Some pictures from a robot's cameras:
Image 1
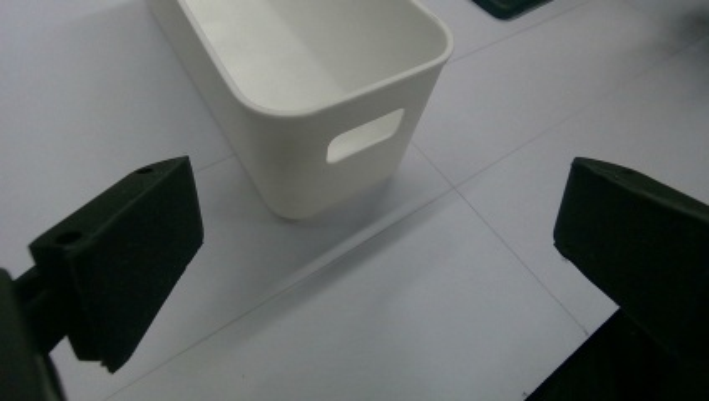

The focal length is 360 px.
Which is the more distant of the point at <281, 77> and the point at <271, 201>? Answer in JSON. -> {"estimate": "point at <281, 77>"}
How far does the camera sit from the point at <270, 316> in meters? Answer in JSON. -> {"estimate_m": 0.180}
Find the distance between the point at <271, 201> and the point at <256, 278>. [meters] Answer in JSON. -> {"estimate_m": 0.041}
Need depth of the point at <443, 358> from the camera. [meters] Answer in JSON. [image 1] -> {"estimate_m": 0.178}
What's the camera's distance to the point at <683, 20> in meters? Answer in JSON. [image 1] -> {"estimate_m": 0.357}
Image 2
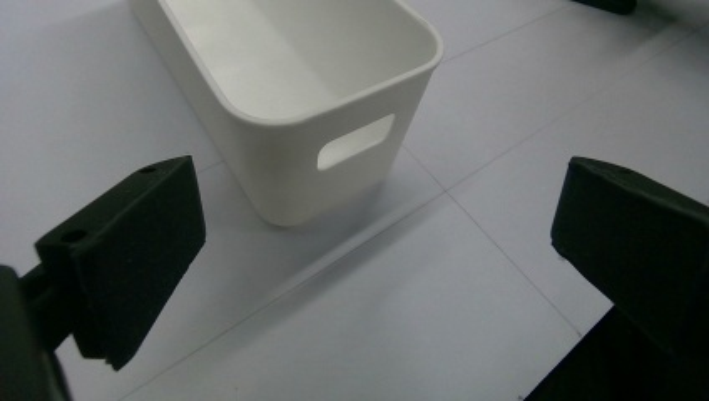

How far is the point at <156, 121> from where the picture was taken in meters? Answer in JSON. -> {"estimate_m": 0.234}
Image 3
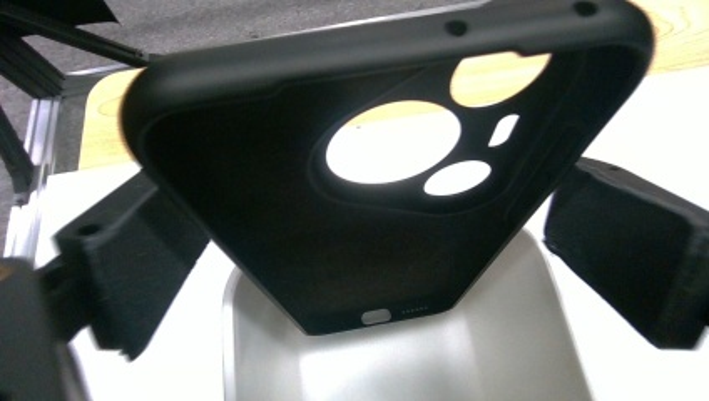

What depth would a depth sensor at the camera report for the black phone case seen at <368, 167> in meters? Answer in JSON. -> {"estimate_m": 0.225}
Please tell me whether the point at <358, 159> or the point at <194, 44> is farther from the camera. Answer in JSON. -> {"estimate": "point at <194, 44>"}
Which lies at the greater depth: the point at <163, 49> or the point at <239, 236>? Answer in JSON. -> {"estimate": "point at <163, 49>"}
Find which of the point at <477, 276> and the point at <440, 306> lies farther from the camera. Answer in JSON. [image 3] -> {"estimate": "point at <440, 306>"}
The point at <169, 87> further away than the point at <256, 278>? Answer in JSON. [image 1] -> {"estimate": true}
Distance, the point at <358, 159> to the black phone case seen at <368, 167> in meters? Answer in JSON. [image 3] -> {"estimate_m": 0.009}
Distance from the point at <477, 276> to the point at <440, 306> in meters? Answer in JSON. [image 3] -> {"estimate_m": 0.040}
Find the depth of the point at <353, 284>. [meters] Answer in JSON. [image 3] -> {"estimate_m": 0.131}
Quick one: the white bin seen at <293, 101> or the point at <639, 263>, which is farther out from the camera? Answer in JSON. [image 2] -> {"estimate": "white bin seen at <293, 101>"}
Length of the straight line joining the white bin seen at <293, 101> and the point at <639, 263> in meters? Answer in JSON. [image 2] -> {"estimate_m": 0.224}
